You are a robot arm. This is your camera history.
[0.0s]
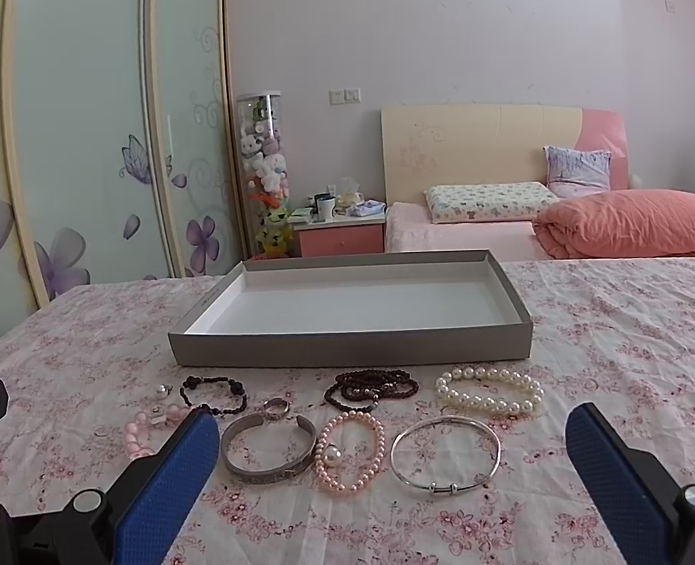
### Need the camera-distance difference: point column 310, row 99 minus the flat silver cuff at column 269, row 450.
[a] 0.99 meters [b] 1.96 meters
[b] 1.96 meters

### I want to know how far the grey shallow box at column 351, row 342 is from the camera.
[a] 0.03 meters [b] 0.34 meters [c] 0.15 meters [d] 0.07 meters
[b] 0.34 meters

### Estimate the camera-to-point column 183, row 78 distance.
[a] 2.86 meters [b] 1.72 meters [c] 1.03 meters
[b] 1.72 meters

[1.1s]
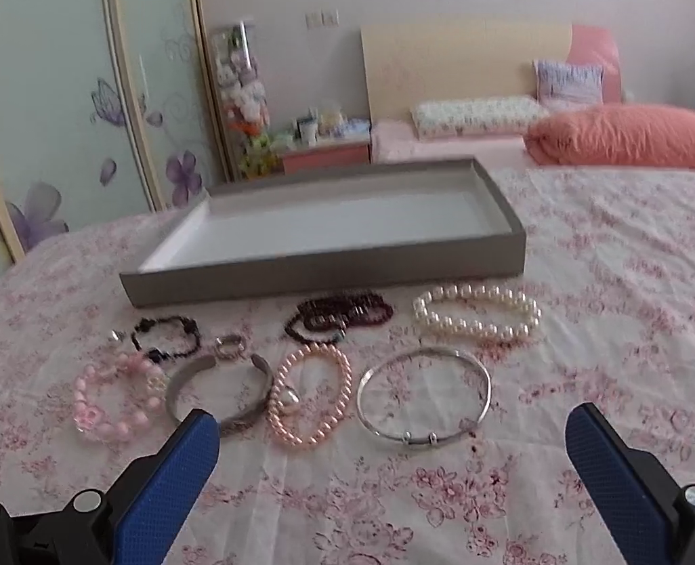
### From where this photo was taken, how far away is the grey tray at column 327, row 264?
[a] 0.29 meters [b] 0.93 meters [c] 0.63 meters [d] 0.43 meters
[a] 0.29 meters

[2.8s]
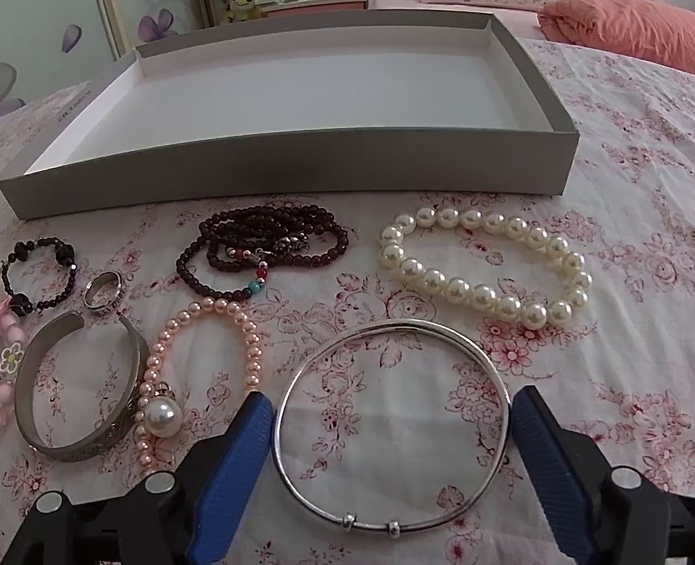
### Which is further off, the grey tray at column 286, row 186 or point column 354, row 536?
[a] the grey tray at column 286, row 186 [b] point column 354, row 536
[a] the grey tray at column 286, row 186

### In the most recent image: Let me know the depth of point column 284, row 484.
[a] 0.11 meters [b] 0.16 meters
[a] 0.11 meters

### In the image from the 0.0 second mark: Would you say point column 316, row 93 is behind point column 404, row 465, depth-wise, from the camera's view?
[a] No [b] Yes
[b] Yes

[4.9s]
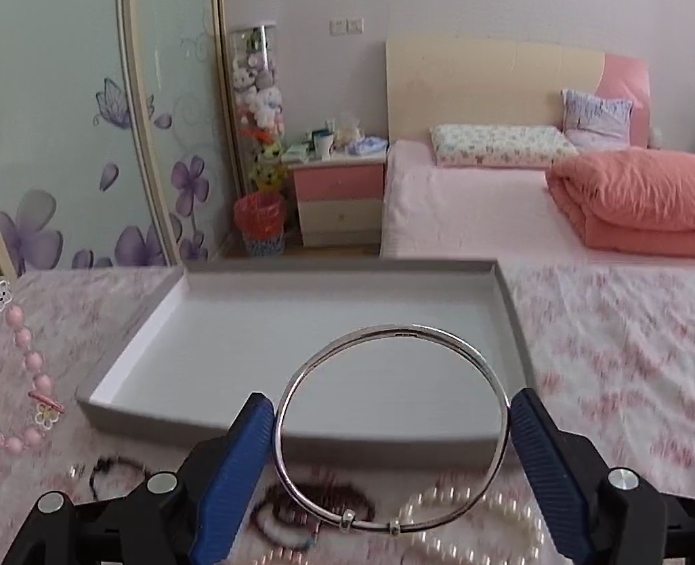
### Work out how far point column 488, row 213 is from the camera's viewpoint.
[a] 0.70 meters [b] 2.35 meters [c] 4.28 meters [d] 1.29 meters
[d] 1.29 meters

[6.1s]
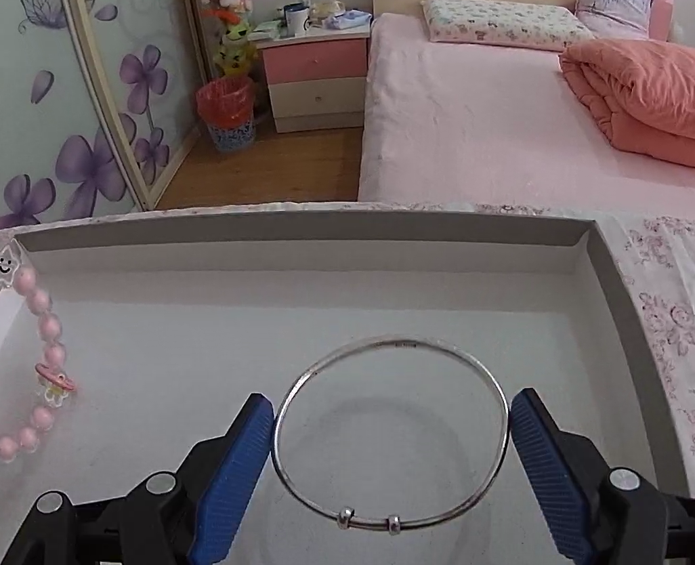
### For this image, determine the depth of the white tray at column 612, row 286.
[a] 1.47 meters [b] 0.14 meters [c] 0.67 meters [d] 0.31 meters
[b] 0.14 meters

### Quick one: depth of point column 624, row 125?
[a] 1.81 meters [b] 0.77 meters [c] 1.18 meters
[b] 0.77 meters

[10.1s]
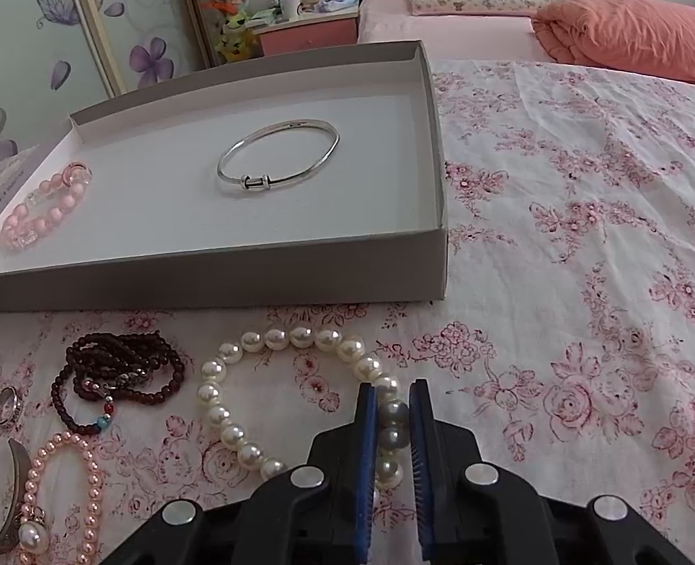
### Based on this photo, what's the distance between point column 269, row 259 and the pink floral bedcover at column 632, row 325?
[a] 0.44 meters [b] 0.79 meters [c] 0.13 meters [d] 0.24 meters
[c] 0.13 meters

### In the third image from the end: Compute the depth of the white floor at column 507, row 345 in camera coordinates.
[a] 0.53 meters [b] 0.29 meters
[b] 0.29 meters

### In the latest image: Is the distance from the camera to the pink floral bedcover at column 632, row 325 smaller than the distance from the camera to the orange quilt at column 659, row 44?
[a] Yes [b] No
[a] Yes

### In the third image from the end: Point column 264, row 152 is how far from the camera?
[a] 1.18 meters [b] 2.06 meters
[b] 2.06 meters

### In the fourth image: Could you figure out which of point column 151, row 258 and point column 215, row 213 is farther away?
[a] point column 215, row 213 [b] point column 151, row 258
[a] point column 215, row 213

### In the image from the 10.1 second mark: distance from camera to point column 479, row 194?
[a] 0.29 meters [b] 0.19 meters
[b] 0.19 meters

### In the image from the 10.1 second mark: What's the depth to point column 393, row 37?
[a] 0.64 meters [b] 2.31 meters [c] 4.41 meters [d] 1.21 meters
[d] 1.21 meters

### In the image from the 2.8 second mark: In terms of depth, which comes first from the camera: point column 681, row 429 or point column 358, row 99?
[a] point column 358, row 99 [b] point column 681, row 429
[b] point column 681, row 429

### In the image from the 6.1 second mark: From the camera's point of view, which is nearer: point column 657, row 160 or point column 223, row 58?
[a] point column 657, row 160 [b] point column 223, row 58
[a] point column 657, row 160

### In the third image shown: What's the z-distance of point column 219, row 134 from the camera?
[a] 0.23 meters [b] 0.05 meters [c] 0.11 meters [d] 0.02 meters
[a] 0.23 meters

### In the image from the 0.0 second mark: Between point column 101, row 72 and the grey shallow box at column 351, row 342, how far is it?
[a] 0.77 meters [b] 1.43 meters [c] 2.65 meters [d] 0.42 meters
[b] 1.43 meters

